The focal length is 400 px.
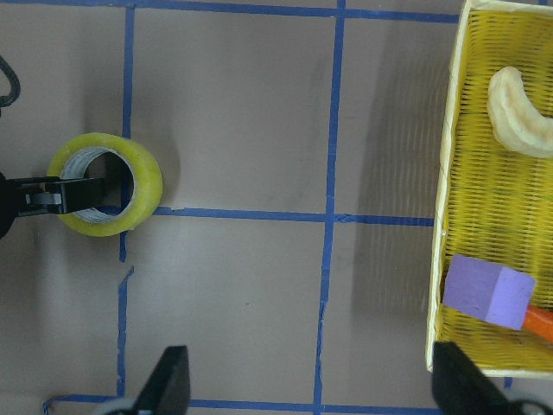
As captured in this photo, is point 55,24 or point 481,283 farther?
point 55,24

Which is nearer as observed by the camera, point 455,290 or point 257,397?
point 455,290

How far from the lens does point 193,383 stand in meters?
0.49

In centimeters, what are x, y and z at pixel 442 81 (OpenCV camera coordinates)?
(19.2, -14.8, 46.7)

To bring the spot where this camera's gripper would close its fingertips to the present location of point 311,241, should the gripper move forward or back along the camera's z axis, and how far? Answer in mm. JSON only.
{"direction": "forward", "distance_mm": 321}

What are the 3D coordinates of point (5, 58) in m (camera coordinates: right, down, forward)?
(-0.315, -0.174, 0.461)

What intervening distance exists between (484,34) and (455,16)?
0.144 ft

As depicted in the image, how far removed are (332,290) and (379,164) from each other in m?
0.16

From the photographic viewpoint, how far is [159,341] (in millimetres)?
491

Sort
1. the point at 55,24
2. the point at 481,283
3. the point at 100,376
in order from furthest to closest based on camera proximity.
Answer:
the point at 100,376 → the point at 55,24 → the point at 481,283

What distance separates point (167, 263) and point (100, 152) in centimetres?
14.9

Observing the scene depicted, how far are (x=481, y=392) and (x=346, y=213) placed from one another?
1.218 feet

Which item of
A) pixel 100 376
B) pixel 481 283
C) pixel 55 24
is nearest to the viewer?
pixel 481 283

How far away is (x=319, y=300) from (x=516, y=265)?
23.9cm

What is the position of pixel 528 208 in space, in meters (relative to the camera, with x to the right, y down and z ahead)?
(0.298, 0.000, 0.475)

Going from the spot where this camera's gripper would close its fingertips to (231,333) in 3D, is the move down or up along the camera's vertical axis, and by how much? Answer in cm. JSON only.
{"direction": "down", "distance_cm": 9.4}

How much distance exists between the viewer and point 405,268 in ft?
1.59

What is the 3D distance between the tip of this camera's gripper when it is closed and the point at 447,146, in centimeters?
31.5

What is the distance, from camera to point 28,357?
0.49m

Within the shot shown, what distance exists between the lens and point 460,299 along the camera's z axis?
42.5 cm

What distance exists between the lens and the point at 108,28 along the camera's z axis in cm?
45.9

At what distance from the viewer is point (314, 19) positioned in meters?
0.46

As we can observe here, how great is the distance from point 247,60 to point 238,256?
230 millimetres

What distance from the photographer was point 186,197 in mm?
477

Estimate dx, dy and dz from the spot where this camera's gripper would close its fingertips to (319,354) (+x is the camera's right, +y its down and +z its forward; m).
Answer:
(0.039, 0.121, 0.333)

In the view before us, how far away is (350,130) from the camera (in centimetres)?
47.1

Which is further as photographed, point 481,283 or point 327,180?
point 327,180
